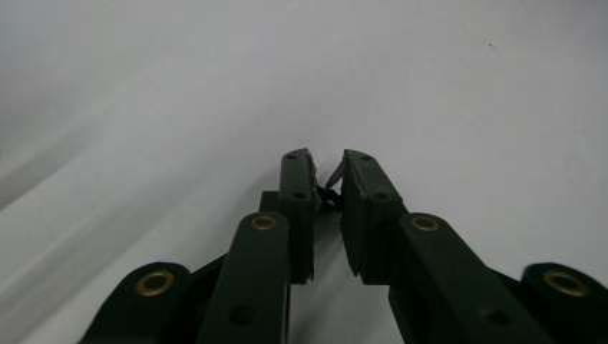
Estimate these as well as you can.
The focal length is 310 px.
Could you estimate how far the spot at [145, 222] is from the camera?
101 mm.
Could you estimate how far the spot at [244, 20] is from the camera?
142 mm.
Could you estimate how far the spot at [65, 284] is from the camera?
92 mm.
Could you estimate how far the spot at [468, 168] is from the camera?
121 mm.
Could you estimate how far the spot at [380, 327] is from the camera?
95 mm.
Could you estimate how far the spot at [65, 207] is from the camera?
101 mm.
